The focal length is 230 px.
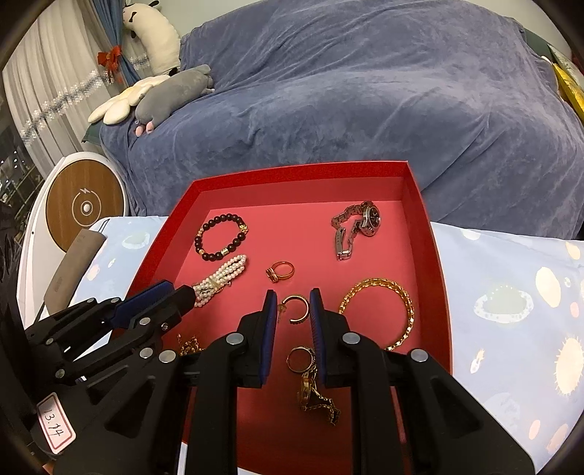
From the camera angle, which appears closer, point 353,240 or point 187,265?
point 353,240

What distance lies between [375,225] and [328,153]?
1.441 ft

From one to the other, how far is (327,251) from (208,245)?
0.433 feet

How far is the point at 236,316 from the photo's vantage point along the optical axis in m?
0.180

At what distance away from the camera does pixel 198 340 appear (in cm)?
17.0

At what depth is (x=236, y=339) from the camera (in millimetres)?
78

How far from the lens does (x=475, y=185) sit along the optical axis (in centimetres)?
45.9

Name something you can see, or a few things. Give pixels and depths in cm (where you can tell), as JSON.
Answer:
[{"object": "pearl bracelet", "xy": [218, 279]}, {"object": "gold bangle", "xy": [379, 311]}, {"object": "blue planet-print cloth", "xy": [511, 292]}, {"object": "brown case", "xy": [73, 266]}, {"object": "red tray", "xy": [436, 255], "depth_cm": 11.8}, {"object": "ring", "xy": [280, 272]}]

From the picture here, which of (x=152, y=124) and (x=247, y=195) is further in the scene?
(x=152, y=124)

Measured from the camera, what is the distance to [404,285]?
16.0 cm

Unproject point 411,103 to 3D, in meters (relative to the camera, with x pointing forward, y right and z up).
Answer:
(0.436, 0.302, 0.337)

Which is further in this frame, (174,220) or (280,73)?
(280,73)

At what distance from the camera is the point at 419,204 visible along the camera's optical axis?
0.154m

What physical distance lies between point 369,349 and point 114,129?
126.2 cm

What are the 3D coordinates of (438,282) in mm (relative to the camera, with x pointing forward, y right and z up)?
(112, 87, -27)

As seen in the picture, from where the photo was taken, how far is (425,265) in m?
0.139

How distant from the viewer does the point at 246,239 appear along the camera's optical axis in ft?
0.764

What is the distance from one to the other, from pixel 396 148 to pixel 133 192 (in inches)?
45.03
